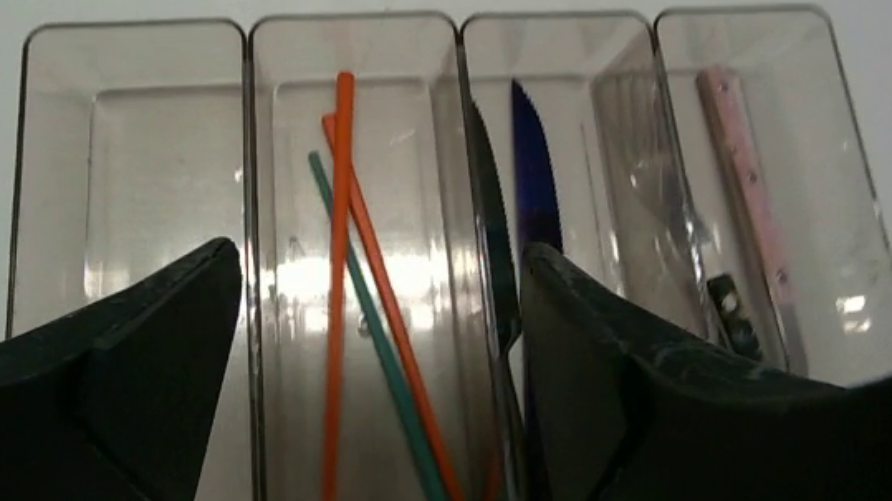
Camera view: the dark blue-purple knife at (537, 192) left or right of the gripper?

Right.

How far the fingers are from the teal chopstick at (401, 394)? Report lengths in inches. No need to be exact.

5 inches.

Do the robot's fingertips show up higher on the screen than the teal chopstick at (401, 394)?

Yes.

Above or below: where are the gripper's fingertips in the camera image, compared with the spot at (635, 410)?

Above.

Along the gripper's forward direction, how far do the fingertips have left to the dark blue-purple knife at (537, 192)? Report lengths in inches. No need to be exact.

4 inches.

